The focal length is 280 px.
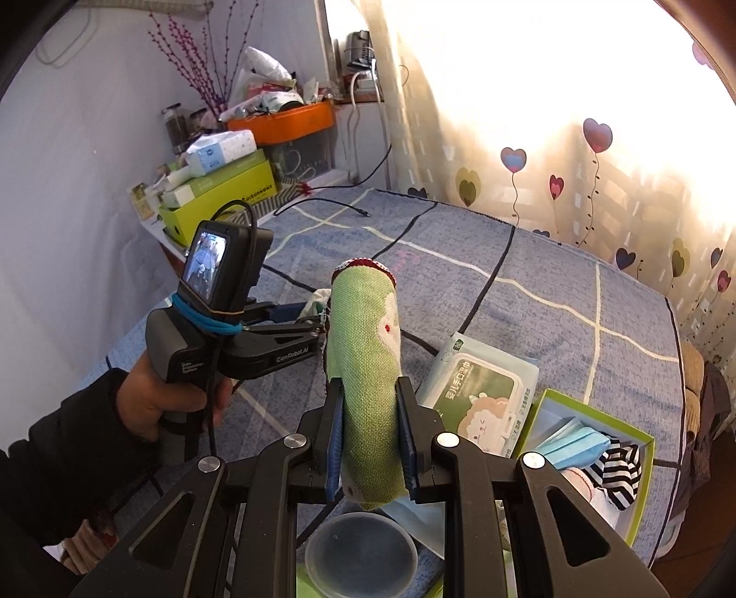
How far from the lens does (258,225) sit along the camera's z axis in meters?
0.558

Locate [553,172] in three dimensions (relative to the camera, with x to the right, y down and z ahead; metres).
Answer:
(0.341, -0.257, 0.390)

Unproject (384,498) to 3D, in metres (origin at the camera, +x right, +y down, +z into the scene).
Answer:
(0.007, 0.069, 0.090)

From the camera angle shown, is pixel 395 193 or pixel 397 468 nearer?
pixel 397 468

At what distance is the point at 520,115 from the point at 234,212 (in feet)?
2.031

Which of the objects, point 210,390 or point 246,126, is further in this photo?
point 246,126

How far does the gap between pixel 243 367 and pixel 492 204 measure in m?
0.486

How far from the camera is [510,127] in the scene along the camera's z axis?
0.364 m

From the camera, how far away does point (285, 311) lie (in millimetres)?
289

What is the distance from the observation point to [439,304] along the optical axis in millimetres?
334

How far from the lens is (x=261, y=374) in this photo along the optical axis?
0.616ft

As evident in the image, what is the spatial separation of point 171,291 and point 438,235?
3.836 ft

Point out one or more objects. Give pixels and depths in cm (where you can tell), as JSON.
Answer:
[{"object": "green box", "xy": [640, 488]}, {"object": "green embroidered pouch", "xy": [368, 350], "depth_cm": 11.2}, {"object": "clear lid", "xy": [361, 552]}]

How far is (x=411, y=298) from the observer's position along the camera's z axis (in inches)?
13.68

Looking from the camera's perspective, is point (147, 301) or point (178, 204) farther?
point (147, 301)

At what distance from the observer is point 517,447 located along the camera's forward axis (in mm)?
184

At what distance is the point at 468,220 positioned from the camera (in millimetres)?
459

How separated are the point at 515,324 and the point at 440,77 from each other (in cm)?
45.5
